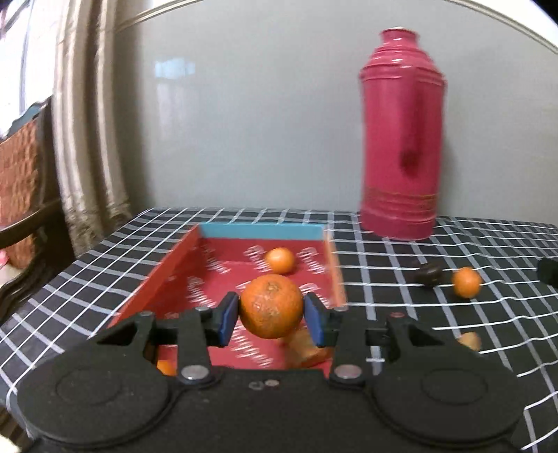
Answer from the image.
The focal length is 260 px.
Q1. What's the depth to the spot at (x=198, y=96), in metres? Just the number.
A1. 0.508

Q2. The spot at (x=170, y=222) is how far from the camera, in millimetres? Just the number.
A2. 506

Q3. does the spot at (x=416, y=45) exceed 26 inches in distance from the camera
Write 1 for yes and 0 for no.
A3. 0

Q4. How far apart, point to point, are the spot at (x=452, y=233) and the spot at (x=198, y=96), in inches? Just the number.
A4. 23.5

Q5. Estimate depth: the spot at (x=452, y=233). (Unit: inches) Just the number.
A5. 15.6

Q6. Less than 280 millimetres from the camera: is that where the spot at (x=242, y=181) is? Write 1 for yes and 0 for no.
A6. 0

